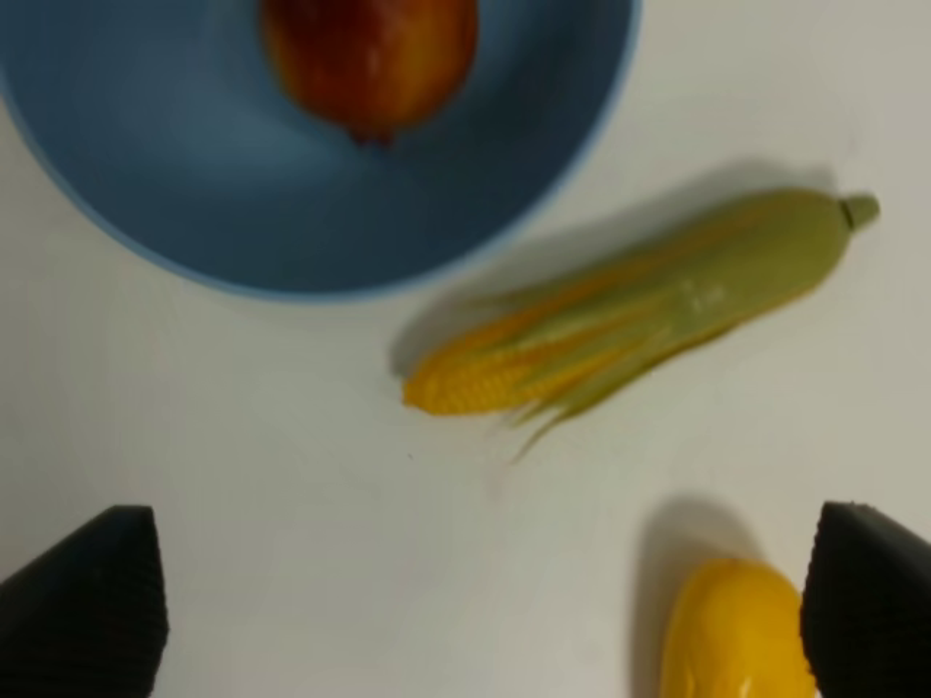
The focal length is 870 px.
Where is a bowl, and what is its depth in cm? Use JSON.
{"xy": [150, 105], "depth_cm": 32.8}
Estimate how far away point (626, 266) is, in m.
0.341
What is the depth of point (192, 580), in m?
0.370
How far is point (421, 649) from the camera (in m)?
0.379
